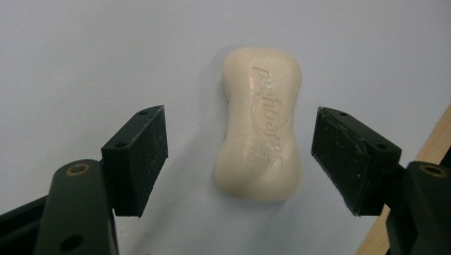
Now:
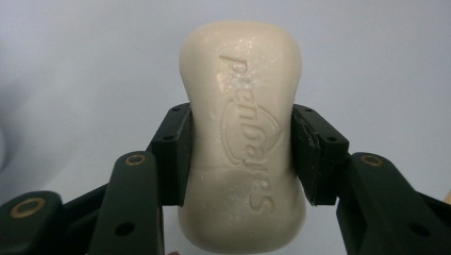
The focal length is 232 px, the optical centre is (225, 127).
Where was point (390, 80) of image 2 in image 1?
[332, 57]
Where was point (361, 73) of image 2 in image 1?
[298, 51]
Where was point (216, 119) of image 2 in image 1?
moved
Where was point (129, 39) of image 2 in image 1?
[18, 23]
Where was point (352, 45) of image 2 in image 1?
[287, 20]
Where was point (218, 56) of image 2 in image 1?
moved
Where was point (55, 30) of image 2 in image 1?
out of view
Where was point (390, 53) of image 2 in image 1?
[331, 28]
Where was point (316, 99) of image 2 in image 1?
hidden
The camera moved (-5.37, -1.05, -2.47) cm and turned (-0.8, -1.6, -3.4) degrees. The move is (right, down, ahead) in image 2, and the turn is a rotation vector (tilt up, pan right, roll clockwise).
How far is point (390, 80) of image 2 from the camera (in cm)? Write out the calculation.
Match in image 1: (332, 57)
Lens distortion: small
Without the rotation = (332, 57) rotated by (0.8, 1.6, 3.4) degrees = (345, 59)
Disparity in x = 345 - 390 = -45 px
Pixels from centre = 345 - 225 = 120 px
Depth = (focal length * move right - pixels from centre * move ahead) / disparity = (232 * (-5.37) - 120 * (-2.47)) / (-45) = (-1245.84 - (-296.4)) / (-45) = -949.44 / (-45) = 21.1 cm
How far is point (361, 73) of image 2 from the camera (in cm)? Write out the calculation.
Match in image 1: (298, 51)
Lens distortion: small
Without the rotation = (298, 51) rotated by (0.8, 1.6, 3.4) degrees = (310, 51)
Disparity in x = 310 - 361 = -51 px
Pixels from centre = 310 - 225 = 85 px
Depth = (focal length * move right - pixels from centre * move ahead) / disparity = (232 * (-5.37) - 85 * (-2.47)) / (-51) = (-1245.84 - (-209.95)) / (-51) = -1035.89 / (-51) = 20.3 cm
